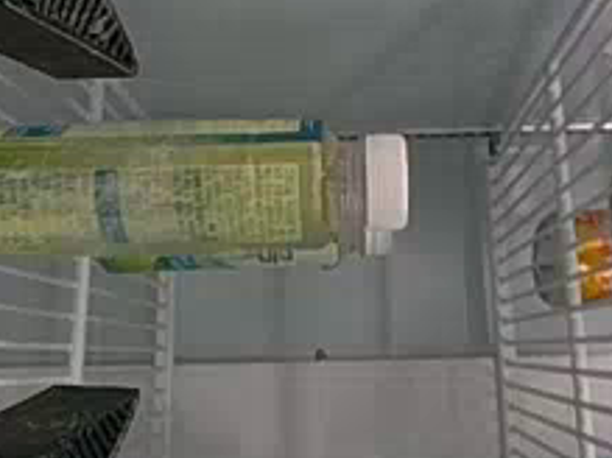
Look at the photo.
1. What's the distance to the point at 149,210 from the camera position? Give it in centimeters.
About 23.6 centimeters.
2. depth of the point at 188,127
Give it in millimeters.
Close to 244 millimeters.
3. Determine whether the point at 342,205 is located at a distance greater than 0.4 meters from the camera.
No.
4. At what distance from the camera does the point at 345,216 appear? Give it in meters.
It's 0.239 meters away.
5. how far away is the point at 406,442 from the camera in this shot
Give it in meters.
It's about 0.486 meters away.
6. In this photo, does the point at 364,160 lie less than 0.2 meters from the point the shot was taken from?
No.
